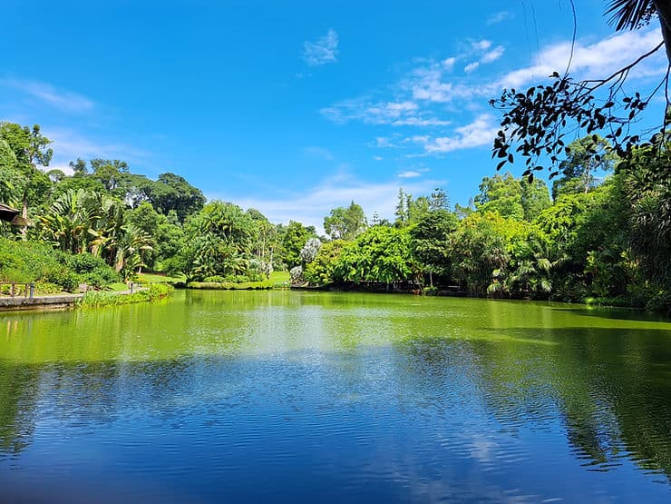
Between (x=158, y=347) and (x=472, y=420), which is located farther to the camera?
(x=158, y=347)

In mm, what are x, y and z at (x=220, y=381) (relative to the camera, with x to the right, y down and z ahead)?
(-1713, 1937, 7059)

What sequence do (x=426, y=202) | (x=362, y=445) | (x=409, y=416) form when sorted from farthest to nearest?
(x=426, y=202) → (x=409, y=416) → (x=362, y=445)

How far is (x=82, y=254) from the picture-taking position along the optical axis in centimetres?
2380

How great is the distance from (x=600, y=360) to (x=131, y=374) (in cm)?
835

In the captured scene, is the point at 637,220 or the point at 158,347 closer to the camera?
the point at 158,347

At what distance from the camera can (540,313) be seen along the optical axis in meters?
19.4

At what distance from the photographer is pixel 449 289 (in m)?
37.1

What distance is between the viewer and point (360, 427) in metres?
5.09

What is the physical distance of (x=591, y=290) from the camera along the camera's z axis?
2492 centimetres

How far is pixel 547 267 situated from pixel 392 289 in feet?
54.4

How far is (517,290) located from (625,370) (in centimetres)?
2320

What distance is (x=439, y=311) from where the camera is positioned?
20688 millimetres

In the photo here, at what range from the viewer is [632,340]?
11602 millimetres

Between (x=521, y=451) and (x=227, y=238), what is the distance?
3945 centimetres

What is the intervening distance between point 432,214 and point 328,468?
35660 mm

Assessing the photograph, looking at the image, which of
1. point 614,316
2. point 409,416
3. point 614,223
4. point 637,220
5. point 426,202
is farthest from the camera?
point 426,202

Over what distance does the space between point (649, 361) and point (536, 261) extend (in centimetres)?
2087

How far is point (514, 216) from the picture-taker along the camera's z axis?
47406 mm

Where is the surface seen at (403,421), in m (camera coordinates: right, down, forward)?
(0.77, 1.90, 5.29)

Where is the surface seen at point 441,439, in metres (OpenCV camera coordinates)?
(1.06, 1.88, 4.76)

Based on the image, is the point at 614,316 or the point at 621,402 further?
the point at 614,316

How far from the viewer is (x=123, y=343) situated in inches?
404
